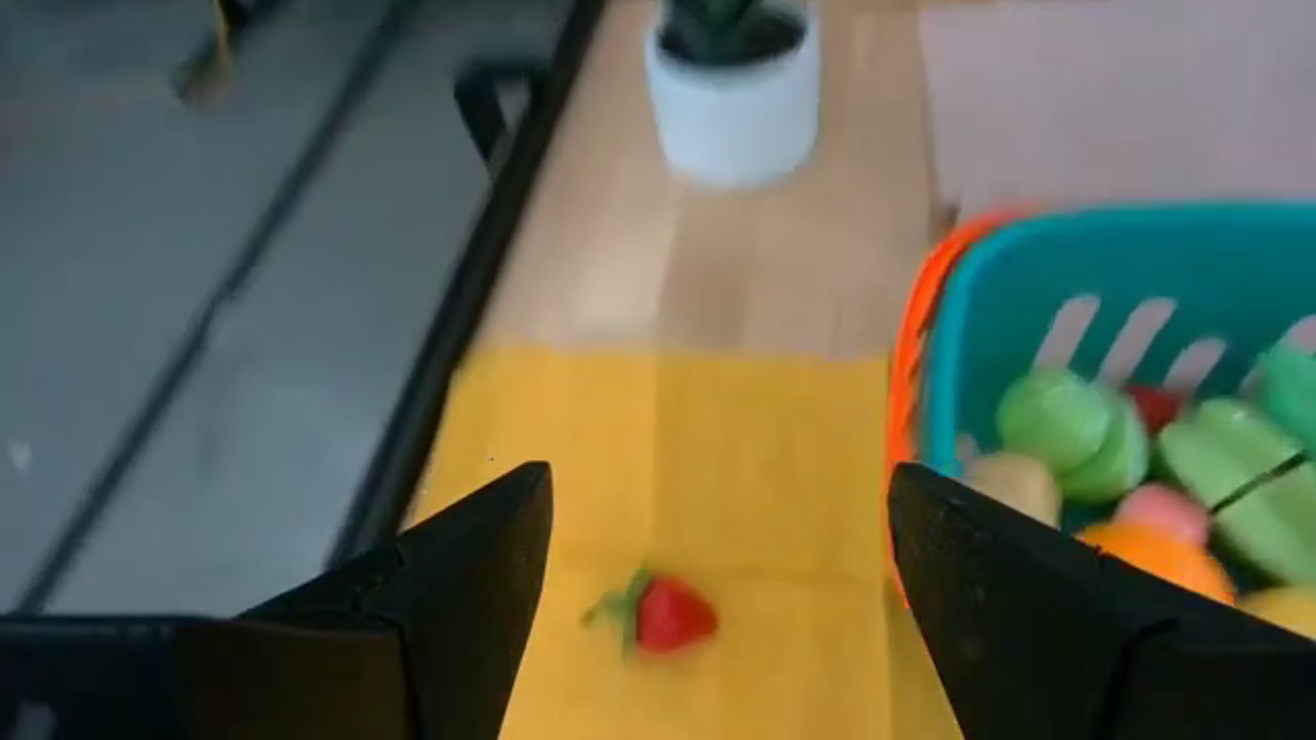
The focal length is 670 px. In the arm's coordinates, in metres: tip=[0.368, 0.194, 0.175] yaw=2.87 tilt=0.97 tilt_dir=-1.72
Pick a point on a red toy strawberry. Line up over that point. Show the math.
Red toy strawberry: at (665, 615)
Where the gripper would land: (775, 697)
Error right in the image: about -0.040 m
Error up in the image: about 0.026 m
Image right, in the arm's axes = (cos(yaw), sin(yaw)) = (cos(2.87), sin(2.87)) = (-0.963, 0.268)
Image up, in the arm's axes = (-sin(yaw), cos(yaw)) = (-0.268, -0.963)
Move = error right * image right + error up * image up = -0.040 * (-0.963, 0.268) + 0.026 * (-0.268, -0.963) = (0.032, -0.036) m
Goal = tip + move = (0.368, 0.194) + (0.032, -0.036) = (0.400, 0.158) m
Distance to move = sqrt(0.032^2 + (-0.036)^2) = 0.048 m
Lined up before the move (within 0.02 m)? 0.048 >= 0.02, so no
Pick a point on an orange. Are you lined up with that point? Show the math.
Orange: at (1173, 558)
Where the gripper would land: (775, 697)
Error right in the image: about 0.137 m
Error up in the image: about 0.031 m
Image right, in the arm's axes = (cos(yaw), sin(yaw)) = (cos(2.87), sin(2.87)) = (-0.963, 0.268)
Image up, in the arm's axes = (-sin(yaw), cos(yaw)) = (-0.268, -0.963)
Move = error right * image right + error up * image up = 0.137 * (-0.963, 0.268) + 0.031 * (-0.268, -0.963) = (-0.140, 0.007) m
Goal = tip + move = (0.368, 0.194) + (-0.140, 0.007) = (0.228, 0.201) m
Distance to move = sqrt((-0.140)^2 + 0.007^2) = 0.140 m
Lined up (within 0.02 m)? 0.140 >= 0.02, so no
